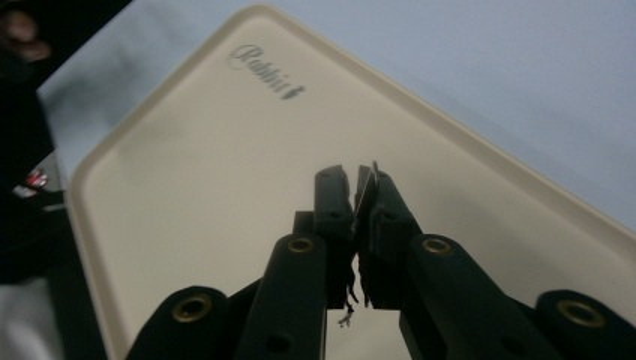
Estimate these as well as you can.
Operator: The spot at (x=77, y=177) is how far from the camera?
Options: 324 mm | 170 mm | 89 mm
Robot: 324 mm
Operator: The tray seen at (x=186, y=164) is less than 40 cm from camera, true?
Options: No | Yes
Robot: Yes
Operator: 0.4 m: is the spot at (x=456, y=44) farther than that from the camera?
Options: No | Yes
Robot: No
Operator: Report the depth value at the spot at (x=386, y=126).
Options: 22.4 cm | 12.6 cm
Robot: 22.4 cm
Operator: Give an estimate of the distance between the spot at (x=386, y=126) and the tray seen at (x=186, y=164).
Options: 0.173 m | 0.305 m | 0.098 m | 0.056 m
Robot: 0.173 m
